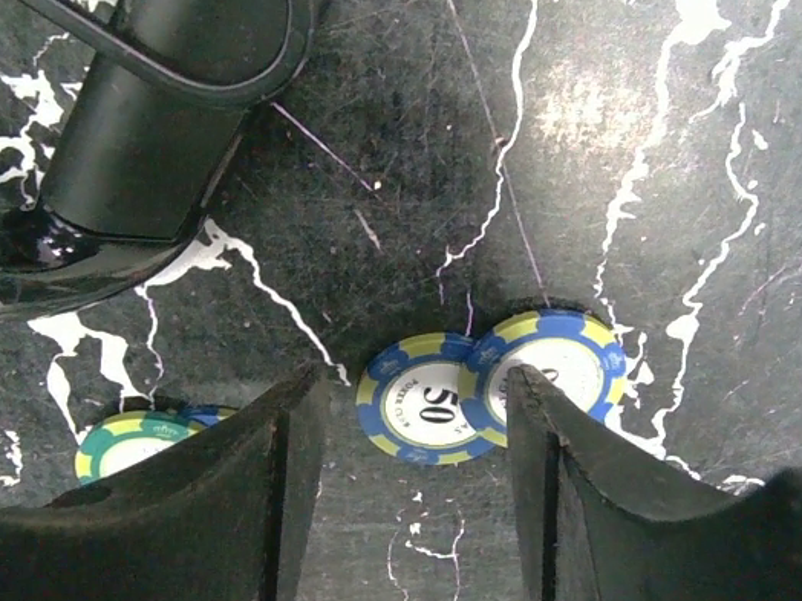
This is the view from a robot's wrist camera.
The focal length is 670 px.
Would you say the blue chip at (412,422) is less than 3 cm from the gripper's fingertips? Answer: Yes
